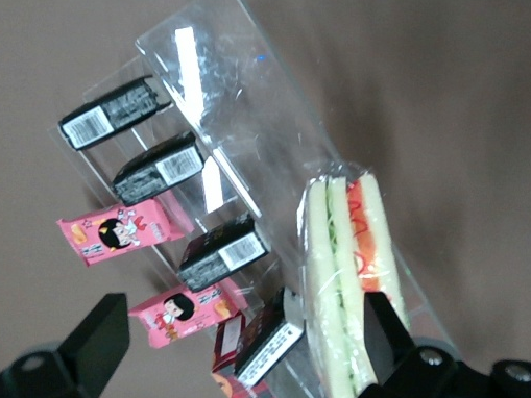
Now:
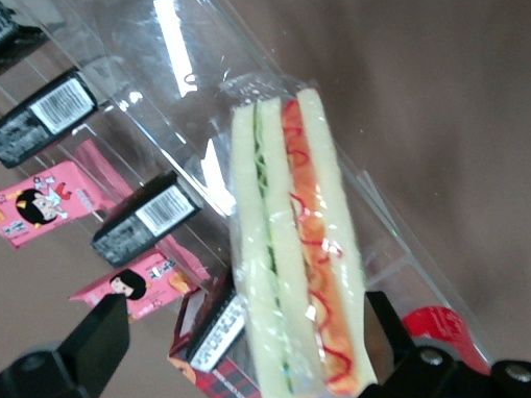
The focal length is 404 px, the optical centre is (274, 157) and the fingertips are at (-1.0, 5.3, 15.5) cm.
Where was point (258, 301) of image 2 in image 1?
[330, 328]
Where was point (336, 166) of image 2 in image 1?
[388, 234]
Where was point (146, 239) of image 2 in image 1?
[223, 272]
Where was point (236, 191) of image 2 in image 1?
[313, 245]
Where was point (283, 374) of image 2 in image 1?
[349, 382]
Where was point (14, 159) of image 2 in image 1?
[133, 201]
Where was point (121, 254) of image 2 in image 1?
[201, 282]
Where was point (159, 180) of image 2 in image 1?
[237, 227]
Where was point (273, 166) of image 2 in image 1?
[341, 229]
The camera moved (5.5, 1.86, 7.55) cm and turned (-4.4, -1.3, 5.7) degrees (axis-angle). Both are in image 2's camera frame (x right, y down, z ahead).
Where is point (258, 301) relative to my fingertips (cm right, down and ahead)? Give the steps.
In image 1: (330, 328)
Lens distortion: small
With the camera's turn undone = (330, 328) rotated by (4.4, 1.3, -5.7) degrees = (352, 287)
Shift in x = 352 - 258 = 94 px
Pixels from centre = 352 - 274 = 78 px
Depth = (focal length · move right - pixels from centre · move ahead) / shift = (404 · 5.5 - 78 · 7.55) / 94 = (2222 - 588.9) / 94 = 1633.1 / 94 = 17.4 cm
Right of the camera = (x - centre x) · depth / focal length = (258 - 274) · 17.4 / 404 = -0.7 cm
Down from the camera = (y - centre y) · depth / focal length = (301 - 157) · 17.4 / 404 = 6.2 cm
Offset = (right, down, depth) - fingertips = (-0.7, 6.2, 17.4) - (-1.0, 5.3, 15.5) = (0.3, 0.9, 1.9) cm
Would closing now pinch that exact spot? no
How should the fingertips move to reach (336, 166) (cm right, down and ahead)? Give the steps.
In image 1: (388, 234)
Lens distortion: small
With the camera's turn undone = (388, 234) rotated by (4.4, 1.3, -5.7) degrees = (402, 191)
Shift in x = 402 - 336 = 66 px
Pixels from centre = 402 - 274 = 128 px
Depth = (focal length · move right - pixels from centre · move ahead) / shift = (404 · 5.5 - 128 · 7.55) / 66 = (2222 - 966.4) / 66 = 1255.6 / 66 = 19.0 cm
Right of the camera = (x - centre x) · depth / focal length = (336 - 274) · 19.0 / 404 = 2.9 cm
Down from the camera = (y - centre y) · depth / focal length = (166 - 157) · 19.0 / 404 = 0.4 cm
Offset = (right, down, depth) - fingertips = (2.9, 0.4, 19.0) - (-1.0, 5.3, 15.5) = (3.9, -4.9, 3.5) cm
Would closing now pinch that exact spot? no
